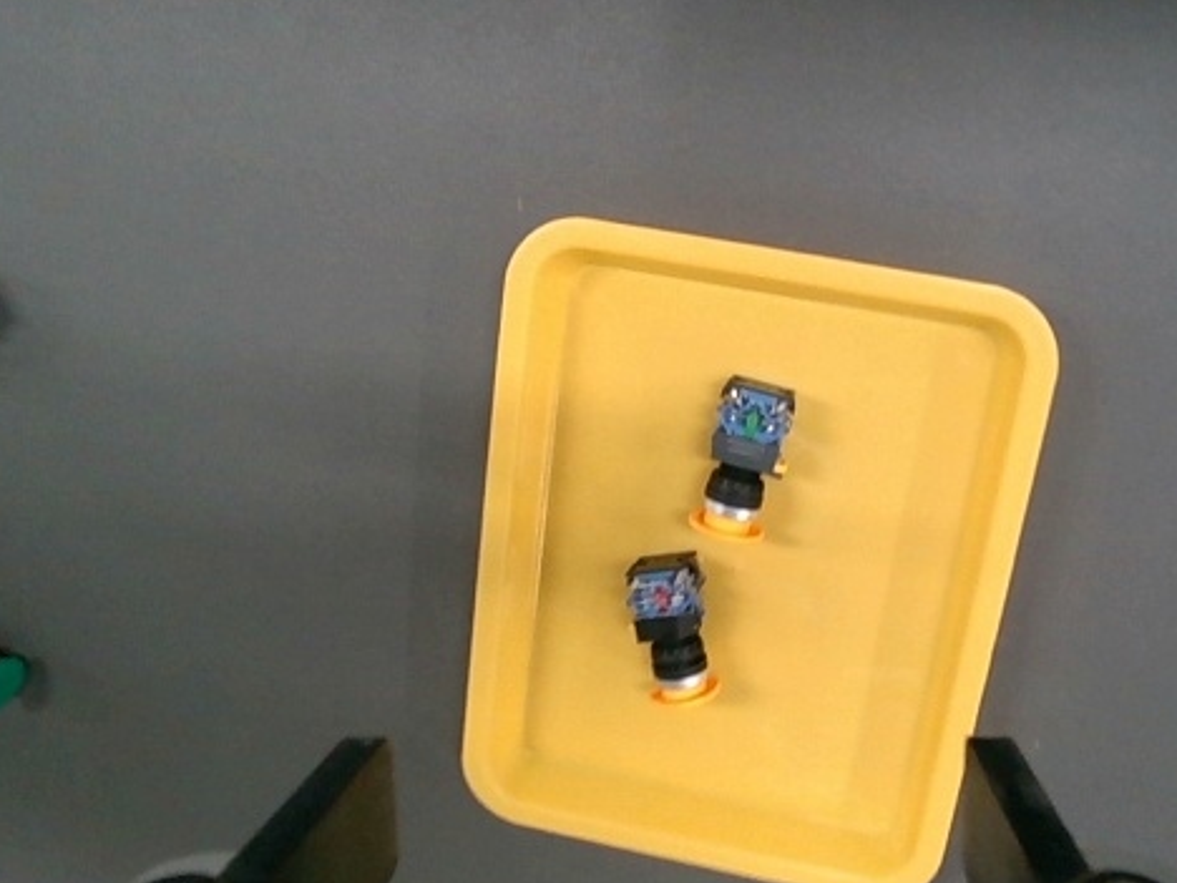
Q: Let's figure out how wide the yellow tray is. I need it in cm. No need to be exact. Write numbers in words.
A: Twenty-six centimetres
